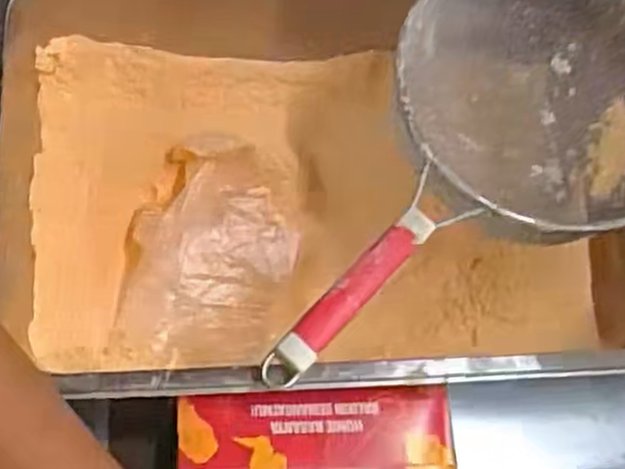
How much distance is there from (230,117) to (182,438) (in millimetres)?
298

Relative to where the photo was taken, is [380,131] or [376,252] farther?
[380,131]

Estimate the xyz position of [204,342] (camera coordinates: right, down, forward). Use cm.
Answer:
(-8.3, 8.2, 56.4)

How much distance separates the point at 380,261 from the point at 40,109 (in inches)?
12.20

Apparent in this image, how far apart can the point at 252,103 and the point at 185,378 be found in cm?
29.5

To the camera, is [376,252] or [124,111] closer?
[376,252]

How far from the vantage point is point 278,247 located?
0.587 m

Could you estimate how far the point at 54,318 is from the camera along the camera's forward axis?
54.2 cm

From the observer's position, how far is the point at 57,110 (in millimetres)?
594

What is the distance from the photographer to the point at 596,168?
60.9 centimetres

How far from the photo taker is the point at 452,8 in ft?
2.015

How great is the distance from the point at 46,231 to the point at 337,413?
0.266 m

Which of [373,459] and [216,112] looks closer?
[373,459]

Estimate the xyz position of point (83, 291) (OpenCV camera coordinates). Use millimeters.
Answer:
(-177, 44, 559)

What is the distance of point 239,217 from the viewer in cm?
58.1

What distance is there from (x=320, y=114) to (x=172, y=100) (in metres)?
0.132

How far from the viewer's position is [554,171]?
0.613 m

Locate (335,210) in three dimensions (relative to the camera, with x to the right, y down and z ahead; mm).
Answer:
(19, -21, 660)

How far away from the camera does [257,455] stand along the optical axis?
463 mm

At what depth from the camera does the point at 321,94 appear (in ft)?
2.186

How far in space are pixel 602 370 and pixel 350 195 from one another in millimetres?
257
